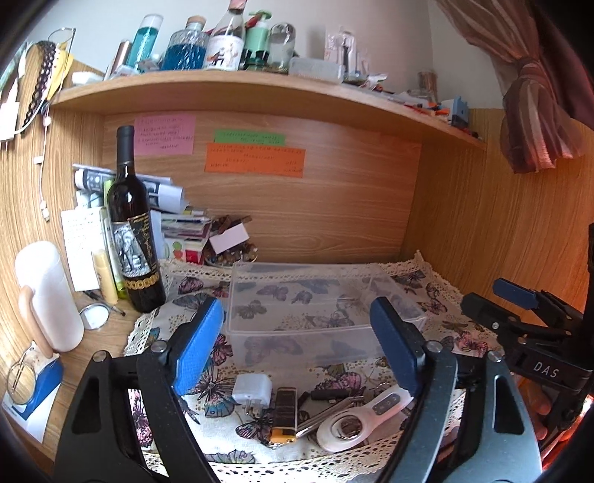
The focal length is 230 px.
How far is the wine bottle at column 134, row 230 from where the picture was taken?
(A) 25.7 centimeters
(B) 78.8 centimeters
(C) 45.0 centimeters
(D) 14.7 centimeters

(A)

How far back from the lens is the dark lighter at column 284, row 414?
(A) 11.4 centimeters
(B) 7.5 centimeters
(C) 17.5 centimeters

(C)

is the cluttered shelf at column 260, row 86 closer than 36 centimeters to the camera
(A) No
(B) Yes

(B)

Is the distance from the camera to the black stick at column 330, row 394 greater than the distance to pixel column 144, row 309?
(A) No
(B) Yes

(A)

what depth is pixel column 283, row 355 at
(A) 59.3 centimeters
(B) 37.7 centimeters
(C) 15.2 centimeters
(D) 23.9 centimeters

(D)

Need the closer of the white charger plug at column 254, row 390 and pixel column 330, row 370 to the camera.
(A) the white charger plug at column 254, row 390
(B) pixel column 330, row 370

(A)

